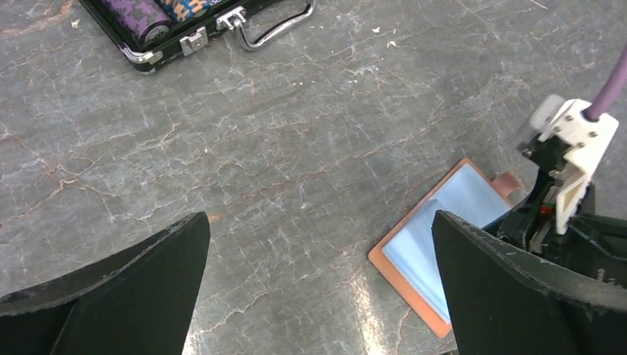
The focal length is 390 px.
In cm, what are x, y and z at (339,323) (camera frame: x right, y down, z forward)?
(2.4, 13.1, 35.0)

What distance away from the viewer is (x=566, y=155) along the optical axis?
21.5 centimetres

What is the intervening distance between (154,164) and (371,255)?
21.9 centimetres

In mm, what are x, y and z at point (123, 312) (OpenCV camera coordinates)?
(-42, 30, 87)

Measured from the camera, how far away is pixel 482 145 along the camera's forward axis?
429mm

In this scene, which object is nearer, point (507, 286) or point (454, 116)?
point (507, 286)

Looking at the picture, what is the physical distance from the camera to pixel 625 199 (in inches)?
17.47

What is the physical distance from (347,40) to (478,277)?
378mm

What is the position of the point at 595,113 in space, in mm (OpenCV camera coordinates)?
(166, -38, 221)

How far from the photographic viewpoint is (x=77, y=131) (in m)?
0.358

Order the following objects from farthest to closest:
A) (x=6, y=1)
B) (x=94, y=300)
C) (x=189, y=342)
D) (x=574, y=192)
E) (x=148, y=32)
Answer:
1. (x=6, y=1)
2. (x=148, y=32)
3. (x=189, y=342)
4. (x=574, y=192)
5. (x=94, y=300)

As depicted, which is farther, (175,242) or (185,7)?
(185,7)

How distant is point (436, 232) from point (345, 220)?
23.3 centimetres

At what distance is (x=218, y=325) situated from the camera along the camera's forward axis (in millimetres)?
333

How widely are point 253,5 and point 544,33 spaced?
377 millimetres

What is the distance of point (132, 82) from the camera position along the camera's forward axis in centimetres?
38.0

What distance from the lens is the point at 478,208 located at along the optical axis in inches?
15.56

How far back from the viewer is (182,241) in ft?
0.398

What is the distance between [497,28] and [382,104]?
20.1 cm

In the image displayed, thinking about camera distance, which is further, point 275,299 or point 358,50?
point 358,50

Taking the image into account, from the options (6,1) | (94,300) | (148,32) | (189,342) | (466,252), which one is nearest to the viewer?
(94,300)

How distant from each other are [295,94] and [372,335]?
0.247 metres

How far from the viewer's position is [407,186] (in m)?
0.399
